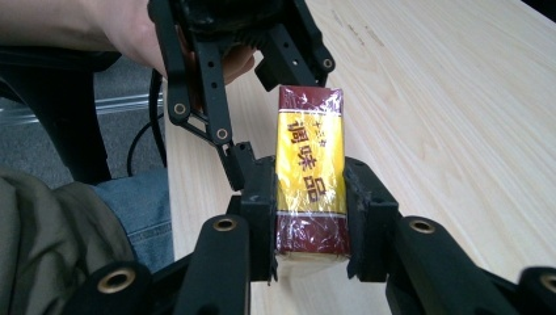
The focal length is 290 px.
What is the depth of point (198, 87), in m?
0.152
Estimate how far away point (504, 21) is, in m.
0.441
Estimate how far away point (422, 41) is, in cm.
40.1
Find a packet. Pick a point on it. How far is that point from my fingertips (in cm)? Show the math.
Where the fingertips would meet: pixel (300, 174), depth: about 11.2 cm
Packet: pixel (311, 213), depth: about 8.7 cm
Ahead = object depth - fingertip depth = 8.7 - 11.2 = -2.5 cm
Right of the fingertips: about 0.1 cm
Down from the fingertips: about 1.0 cm
Total distance = sqrt(ahead^2 + right^2 + down^2) = sqrt((-2.5)^2 + 0.1^2 + 1.0^2) = 2.7 cm
